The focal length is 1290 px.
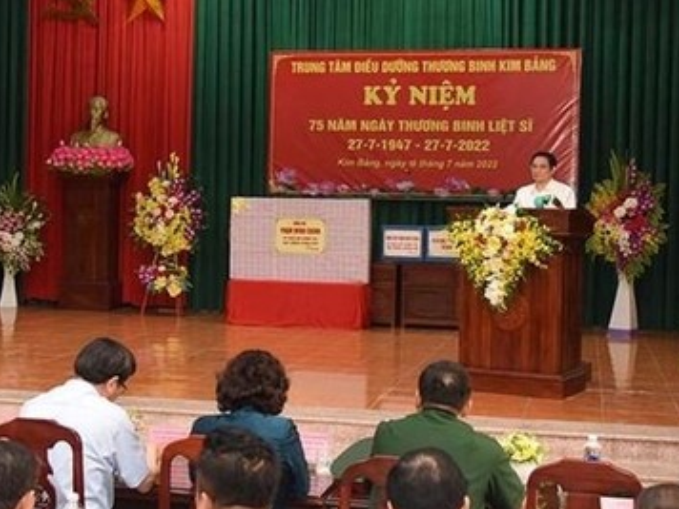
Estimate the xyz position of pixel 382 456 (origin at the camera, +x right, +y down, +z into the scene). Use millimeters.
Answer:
(112, 529, 3376)

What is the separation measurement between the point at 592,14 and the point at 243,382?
27.3 ft

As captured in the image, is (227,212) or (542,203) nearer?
(542,203)

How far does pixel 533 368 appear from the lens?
22.0 feet

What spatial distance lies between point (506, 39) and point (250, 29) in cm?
236

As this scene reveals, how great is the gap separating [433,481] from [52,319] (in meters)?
8.65

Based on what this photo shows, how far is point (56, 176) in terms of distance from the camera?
12.3 m

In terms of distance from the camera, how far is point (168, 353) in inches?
333

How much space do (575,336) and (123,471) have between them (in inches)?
141

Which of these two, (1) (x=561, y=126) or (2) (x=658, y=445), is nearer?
(2) (x=658, y=445)

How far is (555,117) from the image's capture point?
11.1m

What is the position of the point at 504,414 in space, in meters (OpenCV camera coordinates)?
(0.79, 0.77, 6.19)

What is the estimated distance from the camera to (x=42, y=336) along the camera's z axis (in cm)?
935

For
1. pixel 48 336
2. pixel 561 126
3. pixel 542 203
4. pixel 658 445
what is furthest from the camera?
pixel 561 126

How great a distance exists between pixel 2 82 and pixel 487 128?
480cm

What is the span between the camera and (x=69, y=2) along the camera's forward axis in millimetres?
12318

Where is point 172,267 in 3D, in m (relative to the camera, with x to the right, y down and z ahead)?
(-1.49, 0.12, 11.48)

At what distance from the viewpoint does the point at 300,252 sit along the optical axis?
10.6 m

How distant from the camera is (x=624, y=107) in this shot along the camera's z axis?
11225 mm

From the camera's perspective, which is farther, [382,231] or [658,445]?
[382,231]

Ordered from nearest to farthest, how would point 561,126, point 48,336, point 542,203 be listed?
point 542,203
point 48,336
point 561,126

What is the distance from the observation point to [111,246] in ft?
38.9

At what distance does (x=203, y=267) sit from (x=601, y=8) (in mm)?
4264
